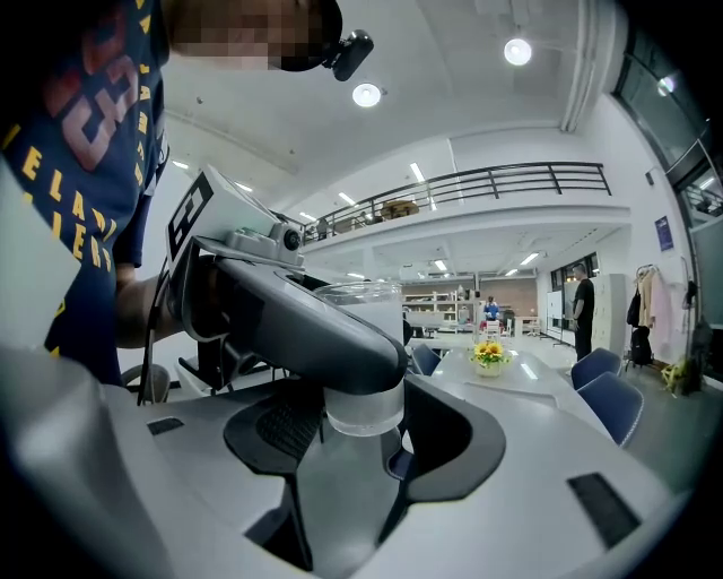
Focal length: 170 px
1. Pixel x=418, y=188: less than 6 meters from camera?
Yes.
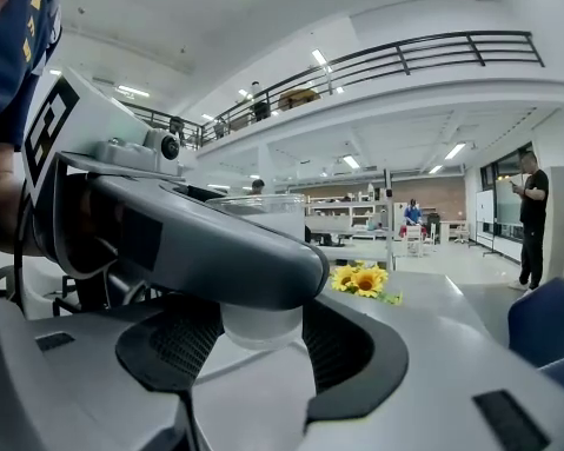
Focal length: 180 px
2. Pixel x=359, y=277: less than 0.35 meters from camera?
No.
